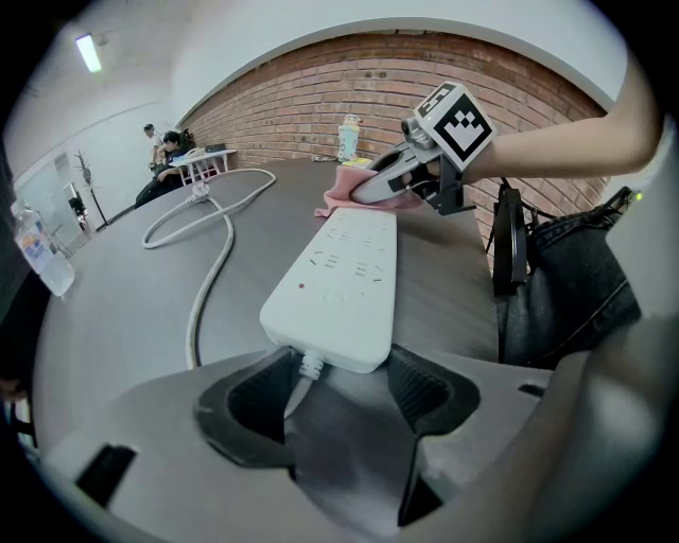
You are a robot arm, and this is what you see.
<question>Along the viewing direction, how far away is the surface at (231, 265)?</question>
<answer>Looking through the camera, the surface at (231, 265) is about 15.8 centimeters away.</answer>
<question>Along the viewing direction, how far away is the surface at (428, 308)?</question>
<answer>Looking through the camera, the surface at (428, 308) is about 14.3 centimeters away.</answer>
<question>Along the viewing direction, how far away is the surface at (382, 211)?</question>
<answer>Looking through the camera, the surface at (382, 211) is about 22.5 centimeters away.</answer>
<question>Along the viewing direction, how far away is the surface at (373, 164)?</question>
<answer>Looking through the camera, the surface at (373, 164) is about 21.2 centimeters away.</answer>
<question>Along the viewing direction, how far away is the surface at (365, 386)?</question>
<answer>Looking through the camera, the surface at (365, 386) is about 9.3 centimeters away.</answer>
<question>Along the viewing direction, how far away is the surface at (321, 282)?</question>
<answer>Looking through the camera, the surface at (321, 282) is about 11.7 centimeters away.</answer>
